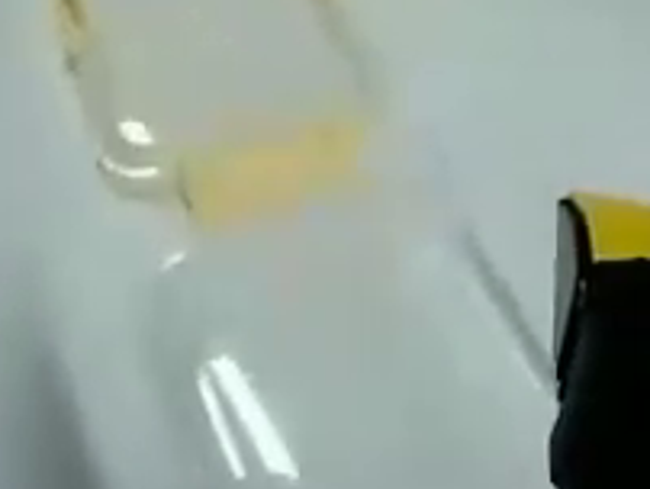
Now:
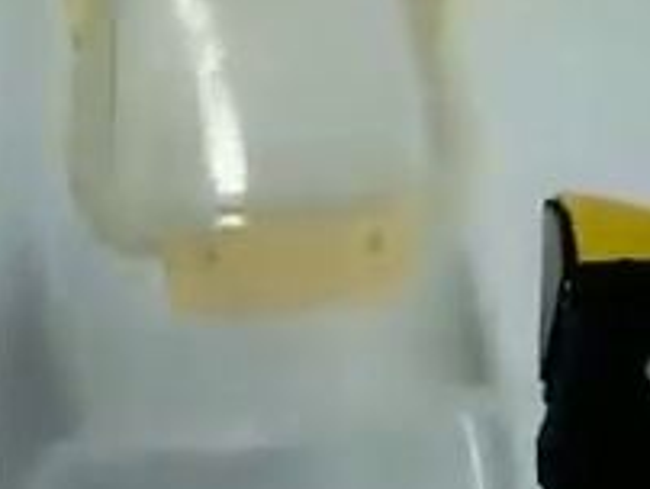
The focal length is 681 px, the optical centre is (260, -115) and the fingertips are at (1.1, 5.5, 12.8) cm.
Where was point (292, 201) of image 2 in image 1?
[261, 142]
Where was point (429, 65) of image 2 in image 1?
[342, 44]
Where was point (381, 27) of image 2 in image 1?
[295, 18]
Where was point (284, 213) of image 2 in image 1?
[258, 152]
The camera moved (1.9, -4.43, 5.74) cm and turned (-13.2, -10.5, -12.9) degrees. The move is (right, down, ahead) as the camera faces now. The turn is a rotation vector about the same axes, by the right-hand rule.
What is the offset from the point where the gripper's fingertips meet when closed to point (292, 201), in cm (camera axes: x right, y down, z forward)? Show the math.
Same point in image 1: (261, 142)
Lens distortion: significant, but it mostly cancels in the depth
Corrected for the turn = (261, 142) rotated by (13.2, 10.5, 12.9) degrees = (345, -15)
Shift in y = -15 - 201 = -216 px
Pixels from centre = -15 - (-115) = 100 px
Depth = (focal length · move down - pixels from centre · move ahead) / shift = (681 · (-4.43) - 100 · 5.74) / (-216) = (-3016.83 - 574) / (-216) = -3590.83 / (-216) = 16.6 cm
Right of the camera ≈ 0.8 cm
Down from the camera ≈ 8.3 cm
From the fingertips = (right, down, depth) - fingertips = (0.8, 8.3, 16.6) - (1.1, 5.5, 12.8) = (-0.3, 2.8, 3.8) cm
Between the fingers? no
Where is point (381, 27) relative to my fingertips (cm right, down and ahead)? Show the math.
Same point in image 1: (295, 18)
Lens distortion: small
Corrected for the turn = (295, 18) rotated by (13.2, 10.5, 12.9) degrees = (407, -120)
Shift in y = -120 - 27 = -147 px
Pixels from centre = -120 - (-115) = -5 px
Depth = (focal length · move down - pixels from centre · move ahead) / shift = (681 · (-4.43) - (-5) · 5.74) / (-147) = (-3016.83 - (-28.7)) / (-147) = -2988.13 / (-147) = 20.3 cm
Right of the camera = (x - centre x) · depth / focal length = (381 - 260) · 20.3 / 681 = 3.6 cm
Down from the camera = (y - centre y) · depth / focal length = (27 - (-115)) · 20.3 / 681 = 4.2 cm
From the fingertips = (right, down, depth) - fingertips = (3.6, 4.2, 20.3) - (1.1, 5.5, 12.8) = (2.5, -1.3, 7.5) cm
Between the fingers? no
